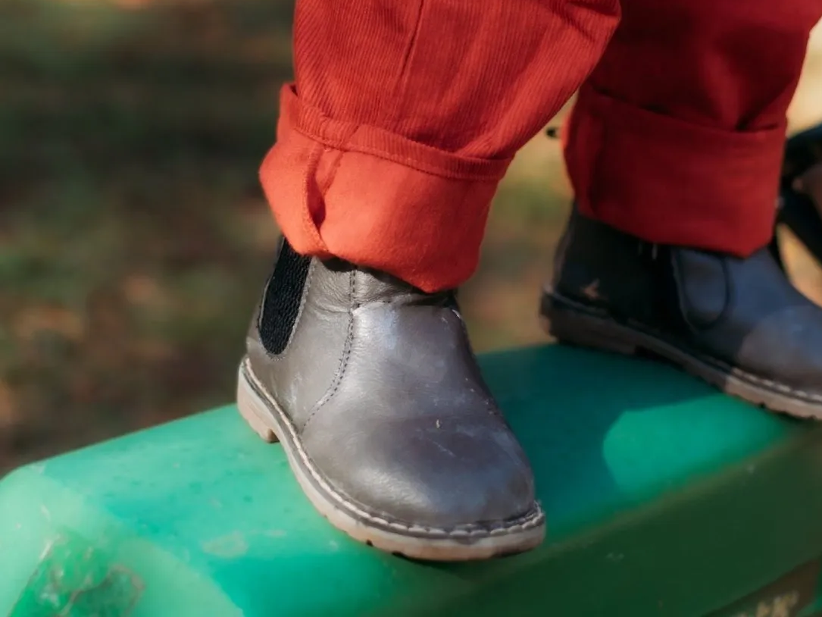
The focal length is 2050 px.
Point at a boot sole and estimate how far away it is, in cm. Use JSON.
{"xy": [706, 368], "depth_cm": 90.3}
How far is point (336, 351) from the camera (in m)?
0.771
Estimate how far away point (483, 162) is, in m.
0.752
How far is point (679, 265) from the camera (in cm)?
89.7
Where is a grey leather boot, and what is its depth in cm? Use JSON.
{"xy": [714, 322], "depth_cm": 89.2}
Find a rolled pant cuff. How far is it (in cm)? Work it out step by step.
Location: (377, 197)
Endpoints: (267, 155), (481, 236)
Span in pixels = sqrt((481 - 267)^2 + (236 - 155)^2) = 229 px
True span ≈ 8.5 cm
Distance = focal length * true span / span in pixels = 2050 * 8.5 / 229 = 76.1 cm
